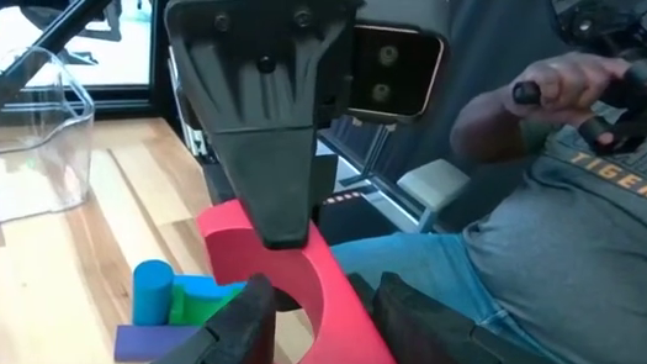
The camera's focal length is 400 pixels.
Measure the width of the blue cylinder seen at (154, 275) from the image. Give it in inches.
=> ~1.1 in
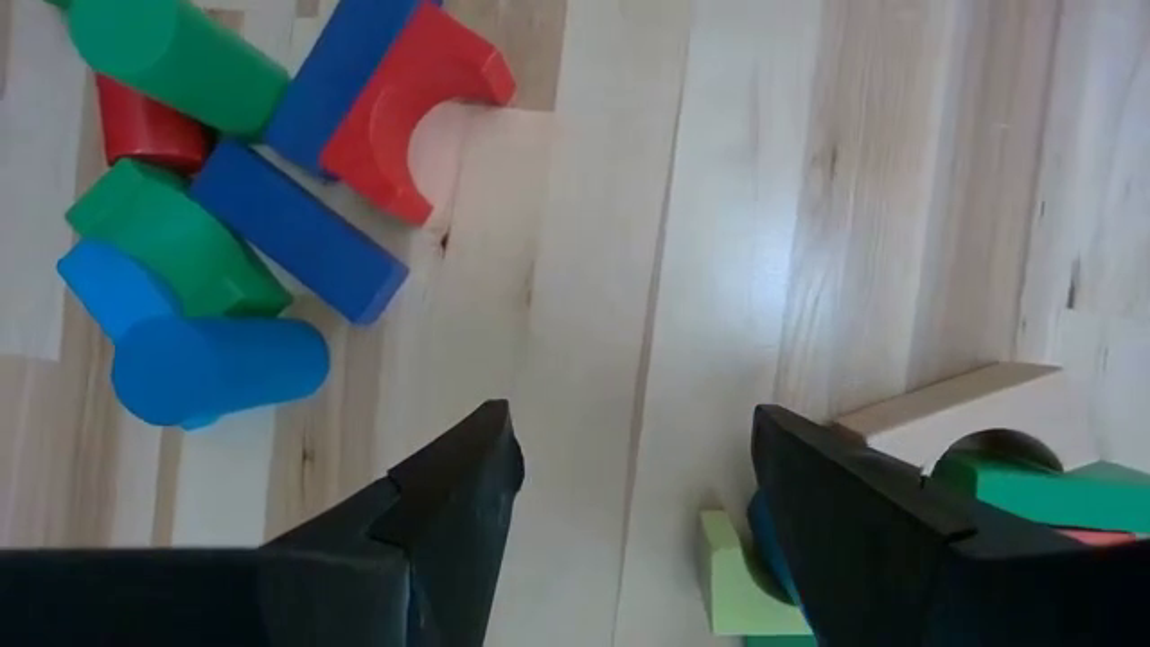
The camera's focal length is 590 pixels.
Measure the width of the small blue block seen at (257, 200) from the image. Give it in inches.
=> ~1.0 in
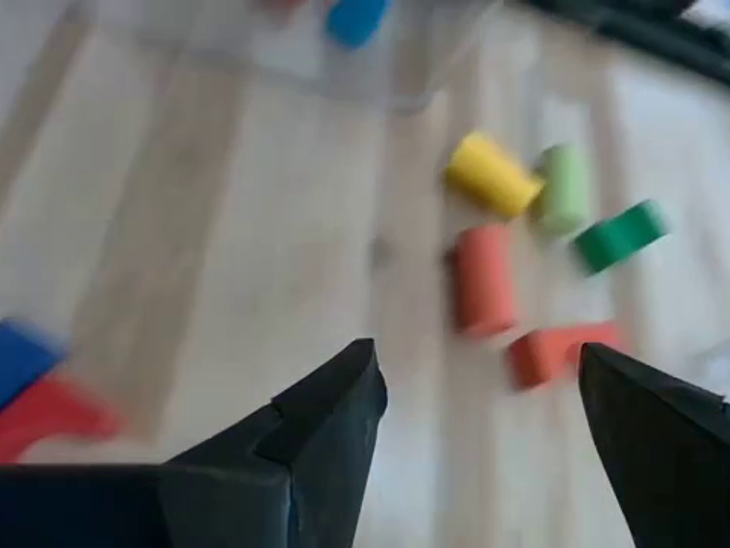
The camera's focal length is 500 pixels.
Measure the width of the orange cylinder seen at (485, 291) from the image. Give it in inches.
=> ~1.3 in
